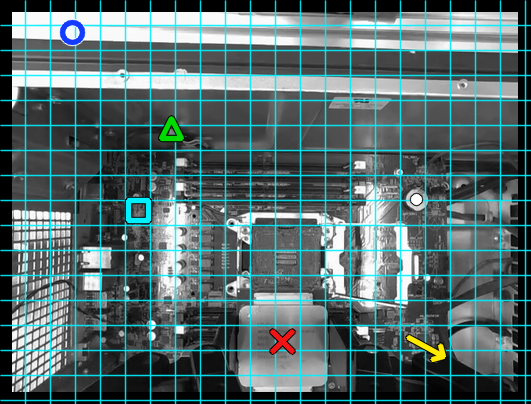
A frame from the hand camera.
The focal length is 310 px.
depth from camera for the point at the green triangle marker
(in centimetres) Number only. 22.2
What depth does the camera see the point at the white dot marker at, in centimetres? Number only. 27.1
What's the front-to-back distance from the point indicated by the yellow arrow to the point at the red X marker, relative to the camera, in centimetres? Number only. 4.1
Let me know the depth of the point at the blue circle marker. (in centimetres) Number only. 29.4
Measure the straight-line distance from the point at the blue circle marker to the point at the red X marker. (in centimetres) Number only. 33.3
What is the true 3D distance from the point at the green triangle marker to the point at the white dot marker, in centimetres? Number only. 21.0
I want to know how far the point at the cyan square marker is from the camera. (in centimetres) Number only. 27.1
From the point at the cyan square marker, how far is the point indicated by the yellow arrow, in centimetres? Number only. 24.2
